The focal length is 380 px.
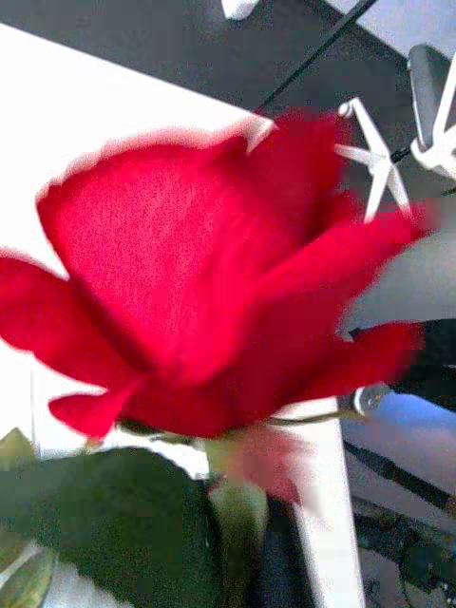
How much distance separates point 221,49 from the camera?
148.3 centimetres

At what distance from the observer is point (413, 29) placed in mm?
2054

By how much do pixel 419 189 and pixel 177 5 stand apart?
1.594m

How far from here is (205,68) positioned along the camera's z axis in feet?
4.647

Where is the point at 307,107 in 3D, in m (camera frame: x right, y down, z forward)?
(0.384, -0.902, 1.692)

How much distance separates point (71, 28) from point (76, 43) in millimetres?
42

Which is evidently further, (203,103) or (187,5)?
(187,5)

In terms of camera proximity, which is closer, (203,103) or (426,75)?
(203,103)

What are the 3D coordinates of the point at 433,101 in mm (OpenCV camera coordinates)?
(781, -758, 1370)

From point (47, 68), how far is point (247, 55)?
157.3 cm

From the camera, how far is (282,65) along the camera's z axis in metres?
1.682

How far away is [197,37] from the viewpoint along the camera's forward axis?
4.669ft

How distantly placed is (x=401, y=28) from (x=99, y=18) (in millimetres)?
1729

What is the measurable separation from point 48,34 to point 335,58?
4.688ft

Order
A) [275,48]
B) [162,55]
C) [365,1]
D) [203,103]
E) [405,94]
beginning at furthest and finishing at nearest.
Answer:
1. [405,94]
2. [275,48]
3. [162,55]
4. [365,1]
5. [203,103]

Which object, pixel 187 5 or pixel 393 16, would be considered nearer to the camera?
pixel 187 5

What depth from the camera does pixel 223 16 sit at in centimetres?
152.3

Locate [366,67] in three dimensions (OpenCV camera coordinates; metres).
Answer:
(0.793, -1.318, 2.047)

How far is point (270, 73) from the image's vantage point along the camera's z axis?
1625 millimetres

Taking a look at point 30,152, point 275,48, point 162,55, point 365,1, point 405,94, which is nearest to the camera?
point 30,152

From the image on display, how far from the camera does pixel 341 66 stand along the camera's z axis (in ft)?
6.266

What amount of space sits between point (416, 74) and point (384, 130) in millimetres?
637

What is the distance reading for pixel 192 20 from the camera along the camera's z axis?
1423 mm
